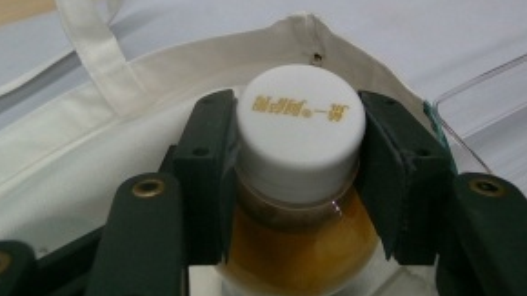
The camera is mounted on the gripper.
Prompt: From the camera, how far is the white cap? (in m) Roughly is fine. Answer in a sentence.
Response: The camera is 0.09m from the white cap.

Prompt: From this photo, how wide is the white cap? (in m) Roughly is fine. Answer in a sentence.
Response: That'd be about 0.03m.

